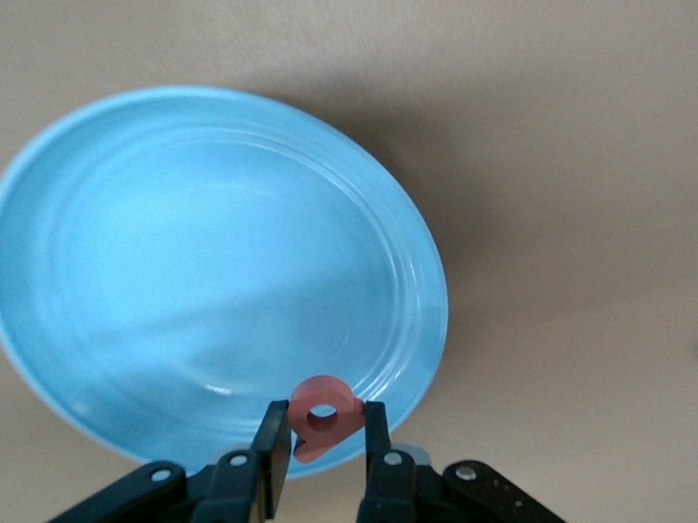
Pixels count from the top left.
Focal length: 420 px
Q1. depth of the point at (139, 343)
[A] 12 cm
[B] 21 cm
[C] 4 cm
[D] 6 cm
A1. B

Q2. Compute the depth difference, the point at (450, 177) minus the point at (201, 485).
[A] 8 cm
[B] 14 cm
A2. A

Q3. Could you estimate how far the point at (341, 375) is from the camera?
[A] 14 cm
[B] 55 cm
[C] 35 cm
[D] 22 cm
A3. D

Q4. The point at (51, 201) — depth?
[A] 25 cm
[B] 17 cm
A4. B

